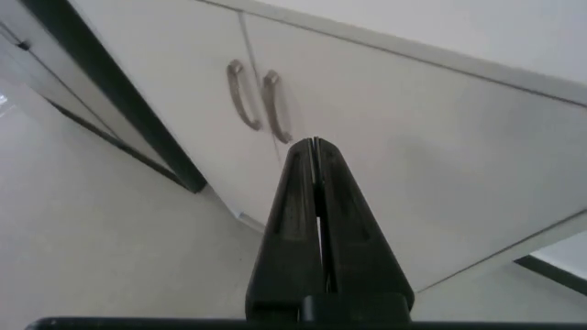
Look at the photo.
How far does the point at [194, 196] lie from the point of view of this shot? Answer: Approximately 113.3 centimeters.
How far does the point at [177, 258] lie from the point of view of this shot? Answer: Approximately 104.5 centimeters.
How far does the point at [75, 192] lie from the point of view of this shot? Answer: Approximately 123.4 centimeters.
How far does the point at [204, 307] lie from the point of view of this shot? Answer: Approximately 95.9 centimeters.
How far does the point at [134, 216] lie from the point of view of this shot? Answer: Approximately 114.1 centimeters.
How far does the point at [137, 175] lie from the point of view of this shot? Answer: Approximately 121.7 centimeters.
